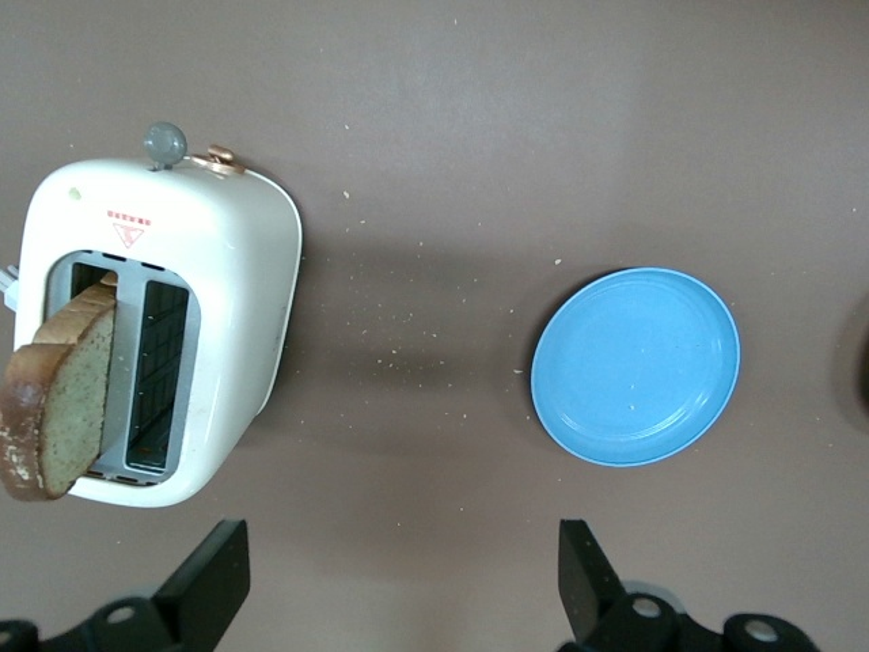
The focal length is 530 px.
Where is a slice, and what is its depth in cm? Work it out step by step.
Position in the image: (56, 381)
Edges: (41, 498), (62, 308)
Apparent size = √((62 - 41)² + (498 - 308)²) = 191 px
Actual size ≈ 10.2 cm
Depth = focal length · actual size / apparent size = 530 · 10.2 / 191 = 28.3 cm
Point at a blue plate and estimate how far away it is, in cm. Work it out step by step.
Position in the image: (634, 370)
Edges: (559, 443), (711, 291)
Apparent size = √((711 - 559)² + (443 - 291)²) = 215 px
Actual size ≈ 19.9 cm
Depth = focal length · actual size / apparent size = 530 · 19.9 / 215 = 49.1 cm
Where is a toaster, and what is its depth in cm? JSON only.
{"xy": [197, 234], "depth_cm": 29.9}
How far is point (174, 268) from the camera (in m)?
0.302
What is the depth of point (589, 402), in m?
0.515
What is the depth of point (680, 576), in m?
0.593
